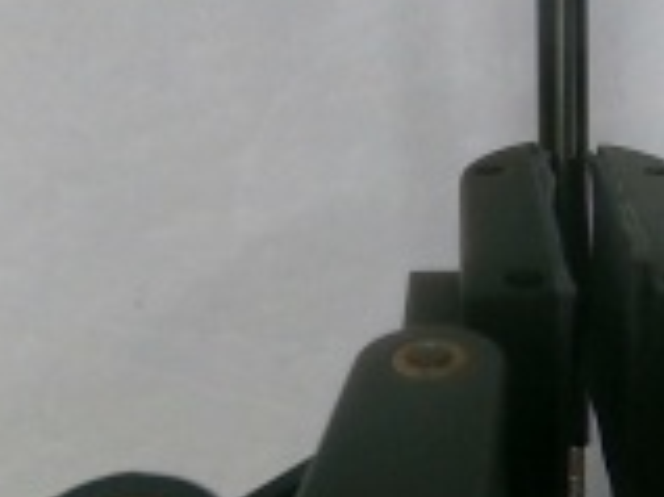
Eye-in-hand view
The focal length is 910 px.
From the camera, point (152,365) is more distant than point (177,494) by 6.1 cm.
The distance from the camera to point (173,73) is 13.3 cm.
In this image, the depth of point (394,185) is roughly 12.7 cm.
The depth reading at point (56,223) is 13.4 cm.
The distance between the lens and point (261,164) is 13.0 cm.
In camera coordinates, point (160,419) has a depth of 13.0 cm.
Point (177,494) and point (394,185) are 6.7 cm apart.
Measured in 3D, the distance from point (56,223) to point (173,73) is 2.6 cm.
